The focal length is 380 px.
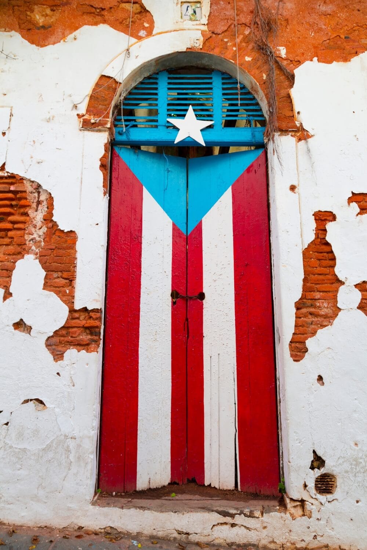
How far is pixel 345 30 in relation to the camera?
3.44 metres

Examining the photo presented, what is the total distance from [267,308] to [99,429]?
1671 mm

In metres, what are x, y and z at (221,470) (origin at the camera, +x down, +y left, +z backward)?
(1.55, -0.30, -3.04)

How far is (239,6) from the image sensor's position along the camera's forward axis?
3.51 meters

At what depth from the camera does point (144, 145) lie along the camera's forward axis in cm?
347

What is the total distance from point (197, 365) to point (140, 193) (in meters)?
1.59

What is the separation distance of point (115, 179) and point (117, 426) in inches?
82.0

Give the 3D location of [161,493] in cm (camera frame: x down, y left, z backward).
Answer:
(169, 17, -296)

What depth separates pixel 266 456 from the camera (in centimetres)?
300

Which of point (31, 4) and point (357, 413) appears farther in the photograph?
point (31, 4)

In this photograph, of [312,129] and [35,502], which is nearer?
[35,502]

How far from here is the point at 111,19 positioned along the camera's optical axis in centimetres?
348

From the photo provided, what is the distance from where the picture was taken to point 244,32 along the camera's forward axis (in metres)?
3.46

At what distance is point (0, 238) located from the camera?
10.5 ft

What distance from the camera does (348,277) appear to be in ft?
10.0

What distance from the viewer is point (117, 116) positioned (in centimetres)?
349

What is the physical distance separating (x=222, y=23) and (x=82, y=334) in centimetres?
303

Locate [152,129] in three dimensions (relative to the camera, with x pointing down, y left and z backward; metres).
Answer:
(-1.32, 0.28, -3.48)

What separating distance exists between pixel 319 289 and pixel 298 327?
1.16 feet

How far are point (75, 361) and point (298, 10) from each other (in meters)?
3.66

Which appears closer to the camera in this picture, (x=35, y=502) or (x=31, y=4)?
(x=35, y=502)
